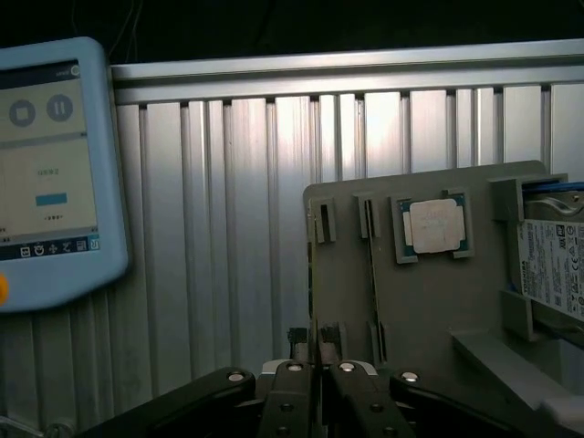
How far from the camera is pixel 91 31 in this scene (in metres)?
1.257

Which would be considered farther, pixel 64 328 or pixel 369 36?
pixel 369 36

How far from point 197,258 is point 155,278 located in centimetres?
4.5

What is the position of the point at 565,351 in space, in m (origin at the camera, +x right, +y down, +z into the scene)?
(0.238, 0.112, 0.309)

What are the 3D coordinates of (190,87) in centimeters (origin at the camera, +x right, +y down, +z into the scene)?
(-9.2, -12.5, 32.7)

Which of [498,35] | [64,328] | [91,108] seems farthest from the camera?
[498,35]

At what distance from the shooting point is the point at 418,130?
0.313 metres

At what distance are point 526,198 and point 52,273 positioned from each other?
0.389 metres

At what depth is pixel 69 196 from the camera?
0.308 metres

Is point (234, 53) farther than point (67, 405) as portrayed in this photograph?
Yes

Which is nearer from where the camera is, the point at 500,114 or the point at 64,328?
the point at 500,114

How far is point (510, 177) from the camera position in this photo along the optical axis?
0.279 m

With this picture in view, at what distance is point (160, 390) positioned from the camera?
1.116 feet

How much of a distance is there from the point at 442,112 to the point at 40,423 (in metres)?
0.481

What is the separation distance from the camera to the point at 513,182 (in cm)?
26.9

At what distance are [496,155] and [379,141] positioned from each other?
0.334ft

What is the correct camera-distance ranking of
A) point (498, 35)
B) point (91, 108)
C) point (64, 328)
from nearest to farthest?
point (91, 108) → point (64, 328) → point (498, 35)

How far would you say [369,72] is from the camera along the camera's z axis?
0.315m

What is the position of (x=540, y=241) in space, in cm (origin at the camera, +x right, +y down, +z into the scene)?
(17.7, 1.3, 25.2)

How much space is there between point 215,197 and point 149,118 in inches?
3.81

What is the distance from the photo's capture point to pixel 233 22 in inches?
48.18

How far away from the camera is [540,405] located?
7.51 inches

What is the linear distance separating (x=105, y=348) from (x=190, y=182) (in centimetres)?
18.0
